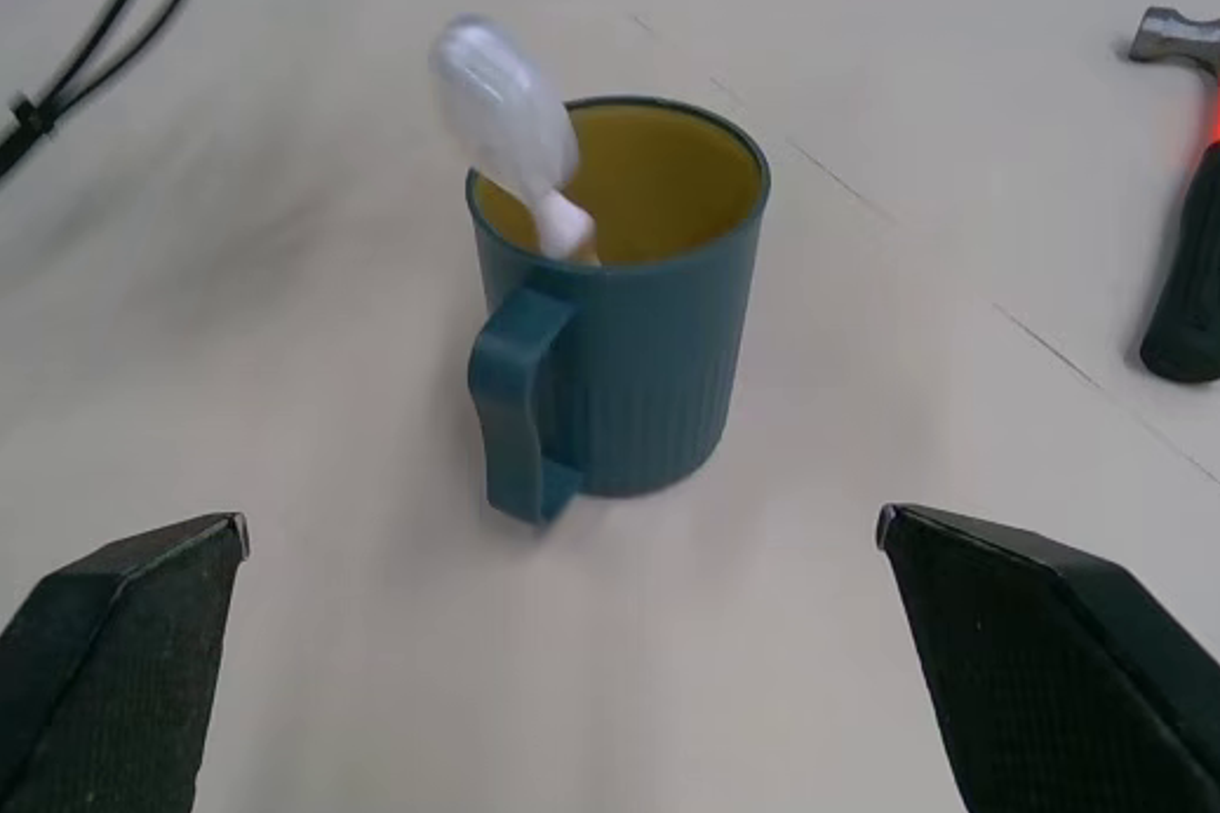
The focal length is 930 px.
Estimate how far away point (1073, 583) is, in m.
0.073
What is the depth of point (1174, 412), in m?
0.296
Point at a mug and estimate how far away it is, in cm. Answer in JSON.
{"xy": [600, 367], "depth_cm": 23.7}
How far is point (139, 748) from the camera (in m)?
0.074
